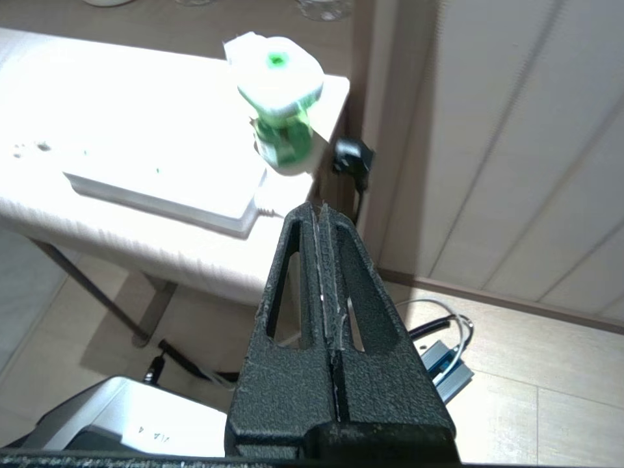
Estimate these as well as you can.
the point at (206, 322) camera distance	106.4 cm
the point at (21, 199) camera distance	34.9 cm
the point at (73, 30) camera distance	46.8 cm
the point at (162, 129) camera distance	37.7 cm
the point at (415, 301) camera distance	109.1 cm
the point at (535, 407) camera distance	94.9 cm
